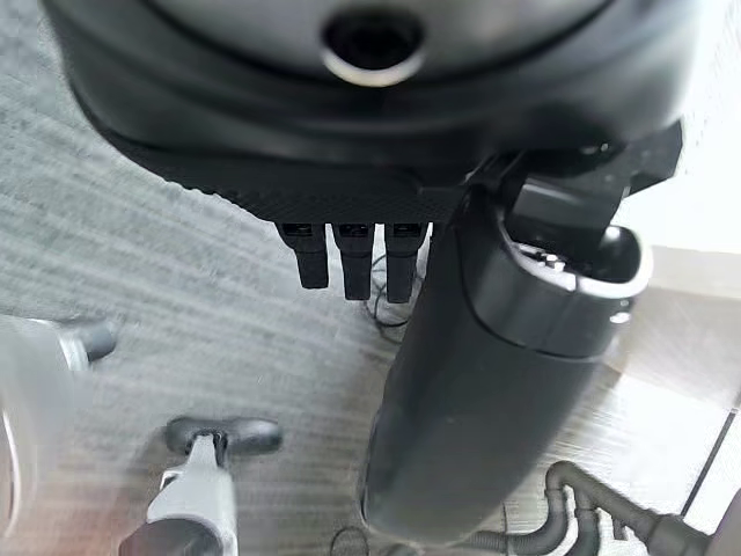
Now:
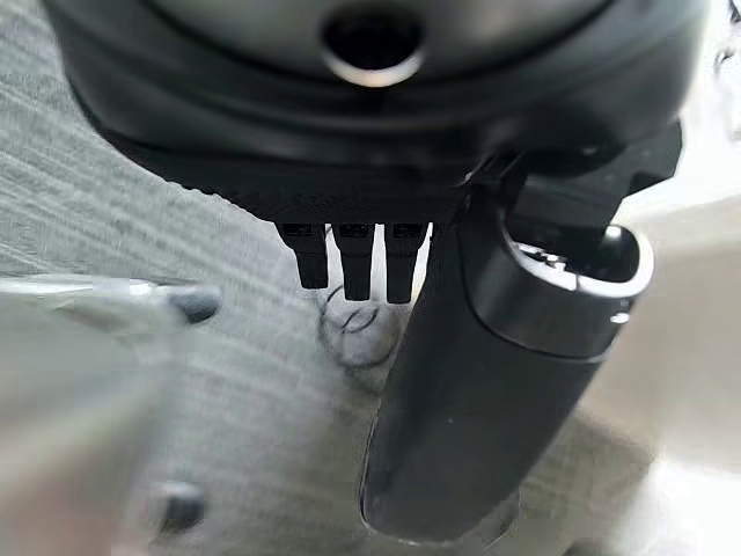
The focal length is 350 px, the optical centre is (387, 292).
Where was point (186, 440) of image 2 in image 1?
[253, 383]
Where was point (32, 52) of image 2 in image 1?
hidden
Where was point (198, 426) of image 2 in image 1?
[261, 372]
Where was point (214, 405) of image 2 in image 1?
[272, 356]
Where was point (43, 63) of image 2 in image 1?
hidden
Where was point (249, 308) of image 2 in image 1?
[296, 277]
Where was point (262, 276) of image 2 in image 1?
hidden
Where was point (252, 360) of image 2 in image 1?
[300, 319]
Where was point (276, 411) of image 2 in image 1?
[319, 357]
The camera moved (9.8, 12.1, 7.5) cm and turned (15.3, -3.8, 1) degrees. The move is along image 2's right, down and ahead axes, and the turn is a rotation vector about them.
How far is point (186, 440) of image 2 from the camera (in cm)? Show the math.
In image 1: (253, 383)
Lens distortion: small
Corrected for the turn = (253, 383) rotated by (-15.3, 3.8, -1) degrees = (268, 492)
Parallax in x = 268 − 186 = 82 px
Pixels from centre = 268 − 387 = -119 px
Depth = (focal length × move right − pixels from centre × move ahead) / parallax = (350 × 9.8 − (-119) × 7.5) / 82 = (3430 − (-892.5)) / 82 = 4322.5 / 82 = 52.7 cm
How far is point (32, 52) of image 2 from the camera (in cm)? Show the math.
In image 1: hidden, so can't triangulate
Depth by eye ≈ 44.1 cm
